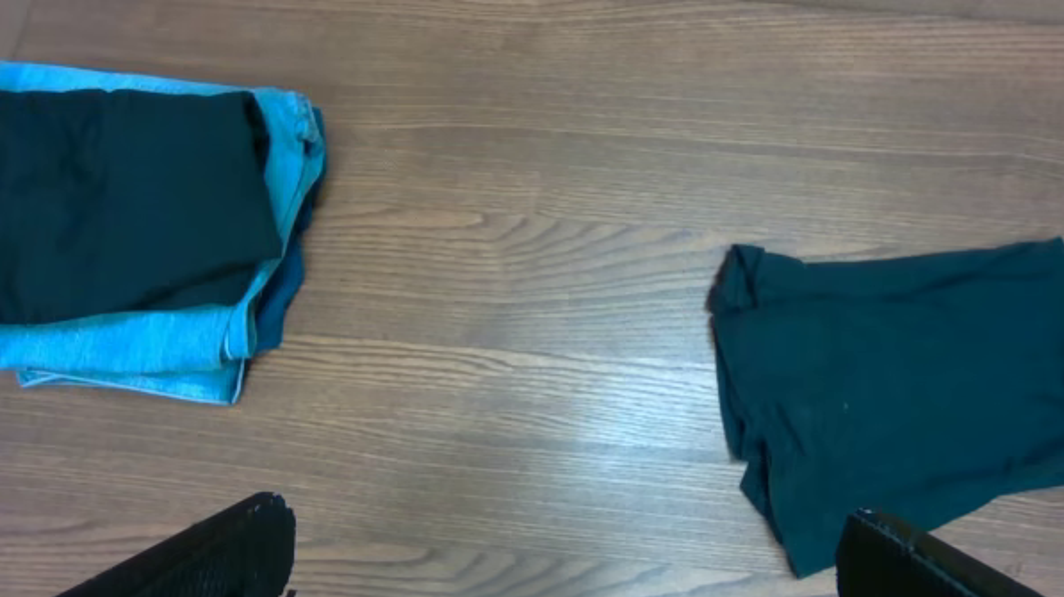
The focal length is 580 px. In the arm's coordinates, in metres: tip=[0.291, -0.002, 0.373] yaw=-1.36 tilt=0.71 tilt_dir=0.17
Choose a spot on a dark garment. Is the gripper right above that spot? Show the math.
Dark garment: at (138, 225)
Going straight down, the gripper lands at: (552, 485)
Offset right in the picture ≈ -0.292 m
Offset up in the picture ≈ 0.174 m
Picture right, in the arm's axes = (cos(yaw), sin(yaw)) = (cos(-1.36), sin(-1.36)) = (0.209, -0.978)
Picture up, in the arm's axes = (-sin(yaw), cos(yaw)) = (0.978, 0.209)
Move = offset right * picture right + offset up * picture up = -0.292 * (0.209, -0.978) + 0.174 * (0.978, 0.209) = (0.109, 0.322) m
New position = tip + move = (0.291, -0.002) + (0.109, 0.322) = (0.400, 0.320) m
Distance to move = sqrt(0.109^2 + 0.322^2) = 0.340 m
Lined up (within 0.02 m)? 0.340 >= 0.02, so no
